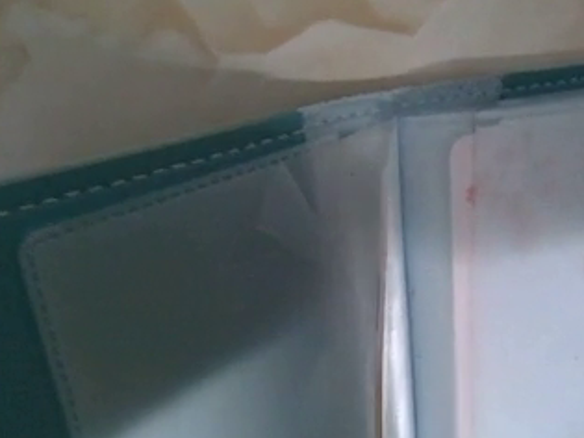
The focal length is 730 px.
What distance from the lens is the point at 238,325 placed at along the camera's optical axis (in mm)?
125

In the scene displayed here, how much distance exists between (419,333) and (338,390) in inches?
0.74

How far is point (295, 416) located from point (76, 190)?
0.056m

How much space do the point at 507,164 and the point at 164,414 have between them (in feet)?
0.248

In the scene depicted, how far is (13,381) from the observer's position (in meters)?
0.116

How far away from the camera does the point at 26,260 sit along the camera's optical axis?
0.371ft

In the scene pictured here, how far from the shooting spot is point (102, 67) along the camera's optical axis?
11.2 cm

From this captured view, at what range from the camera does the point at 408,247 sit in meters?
0.132

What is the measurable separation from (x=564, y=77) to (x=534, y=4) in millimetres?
15

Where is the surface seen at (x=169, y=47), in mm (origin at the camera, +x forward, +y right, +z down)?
(115, -18, -26)

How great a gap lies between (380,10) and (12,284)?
0.073 meters

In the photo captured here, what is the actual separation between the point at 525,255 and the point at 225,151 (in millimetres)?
61

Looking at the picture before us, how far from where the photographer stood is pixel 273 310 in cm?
12.7

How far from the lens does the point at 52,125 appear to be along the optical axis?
11.2cm

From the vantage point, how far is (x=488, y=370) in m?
0.141

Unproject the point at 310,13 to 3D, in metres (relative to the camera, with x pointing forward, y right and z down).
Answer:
(0.120, 0.003, -0.033)

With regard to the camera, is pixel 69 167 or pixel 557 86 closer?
pixel 69 167

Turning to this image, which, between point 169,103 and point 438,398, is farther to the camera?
point 438,398

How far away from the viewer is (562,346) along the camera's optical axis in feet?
0.478

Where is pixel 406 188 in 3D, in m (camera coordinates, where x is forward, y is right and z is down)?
(0.130, 0.021, -0.005)

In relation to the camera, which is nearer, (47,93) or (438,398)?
(47,93)
